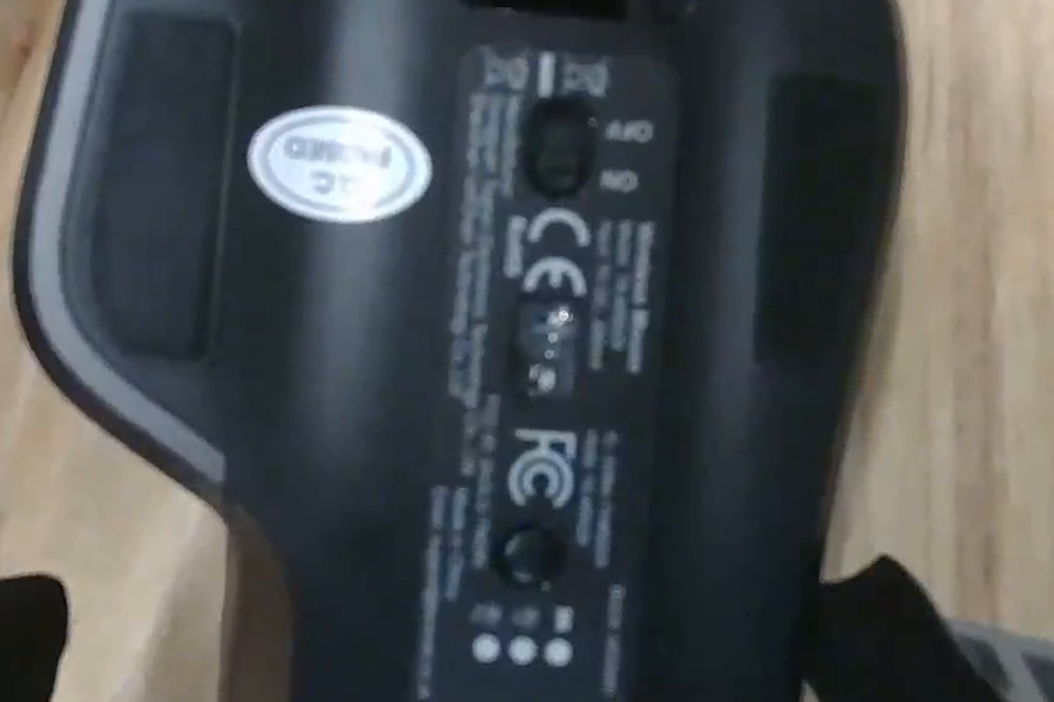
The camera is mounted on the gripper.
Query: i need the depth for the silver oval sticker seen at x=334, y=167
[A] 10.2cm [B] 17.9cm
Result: A
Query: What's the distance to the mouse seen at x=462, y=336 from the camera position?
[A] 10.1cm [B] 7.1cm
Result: A
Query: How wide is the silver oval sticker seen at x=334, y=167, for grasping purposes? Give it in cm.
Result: 1.0cm
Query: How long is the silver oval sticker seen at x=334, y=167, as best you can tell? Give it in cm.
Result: 1.7cm
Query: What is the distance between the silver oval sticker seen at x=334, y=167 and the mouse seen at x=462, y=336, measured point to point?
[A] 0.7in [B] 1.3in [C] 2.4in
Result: A
